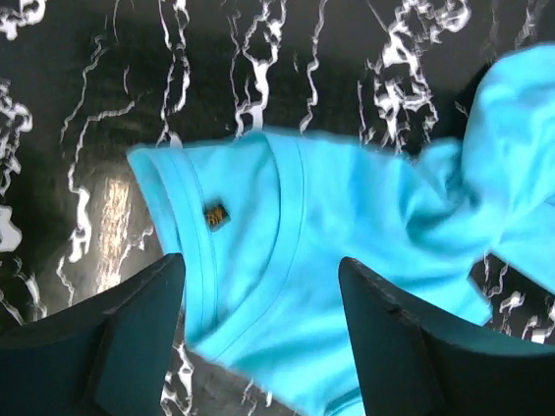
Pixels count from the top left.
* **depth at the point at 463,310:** 29.6 cm
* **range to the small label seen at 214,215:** 26.3 cm
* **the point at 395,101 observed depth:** 28.6 cm
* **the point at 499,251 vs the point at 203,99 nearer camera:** the point at 203,99
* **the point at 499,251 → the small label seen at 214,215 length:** 22.8 cm
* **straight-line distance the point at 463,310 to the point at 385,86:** 18.0 cm
